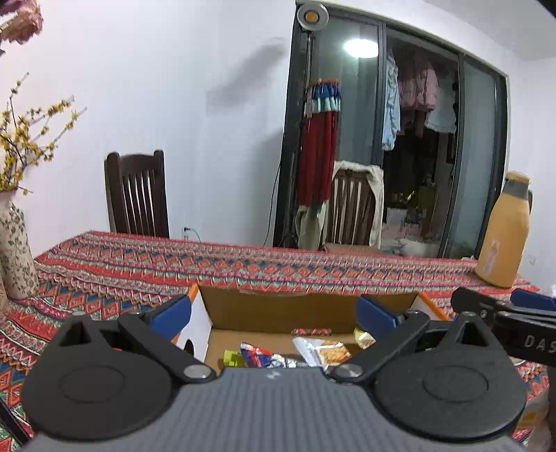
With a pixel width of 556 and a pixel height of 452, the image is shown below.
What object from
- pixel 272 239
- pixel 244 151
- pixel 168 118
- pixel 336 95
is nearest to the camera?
pixel 168 118

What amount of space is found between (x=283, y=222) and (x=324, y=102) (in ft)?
2.94

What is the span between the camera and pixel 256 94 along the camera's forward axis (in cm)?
168.1

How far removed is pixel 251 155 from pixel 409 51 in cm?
211.4

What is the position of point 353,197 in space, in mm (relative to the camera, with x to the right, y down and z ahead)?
(506, -222, 1597)

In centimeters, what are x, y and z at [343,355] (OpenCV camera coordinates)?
(8.3, 14.9, 28.2)

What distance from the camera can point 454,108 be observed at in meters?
2.21

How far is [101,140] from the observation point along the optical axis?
64.5 cm

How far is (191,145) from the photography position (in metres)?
1.54

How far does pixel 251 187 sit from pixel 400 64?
2.22 m

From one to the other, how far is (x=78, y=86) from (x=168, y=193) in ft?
2.71

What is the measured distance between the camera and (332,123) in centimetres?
137.6

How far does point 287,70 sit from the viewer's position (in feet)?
5.38

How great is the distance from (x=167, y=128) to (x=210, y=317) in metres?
1.11

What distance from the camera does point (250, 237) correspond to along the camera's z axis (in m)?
1.97

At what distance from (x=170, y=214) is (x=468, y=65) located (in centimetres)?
292.7

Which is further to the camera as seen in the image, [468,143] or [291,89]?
[468,143]

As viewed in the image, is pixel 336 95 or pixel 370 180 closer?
pixel 336 95

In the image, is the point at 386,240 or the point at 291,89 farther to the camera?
the point at 386,240

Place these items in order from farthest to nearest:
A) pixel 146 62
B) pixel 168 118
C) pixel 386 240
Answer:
pixel 386 240
pixel 168 118
pixel 146 62

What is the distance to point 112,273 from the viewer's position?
440 mm

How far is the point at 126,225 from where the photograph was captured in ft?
2.59

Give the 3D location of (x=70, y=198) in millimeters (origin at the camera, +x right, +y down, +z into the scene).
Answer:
(-558, -93, 545)
